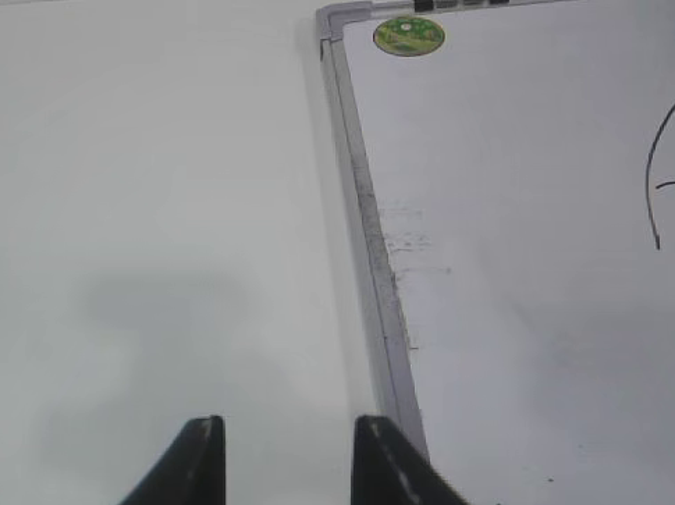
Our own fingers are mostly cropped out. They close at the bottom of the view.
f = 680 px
1. I want to know the distance between the gripper fingertips and the board @ 540,267. [centimetres]
30.7
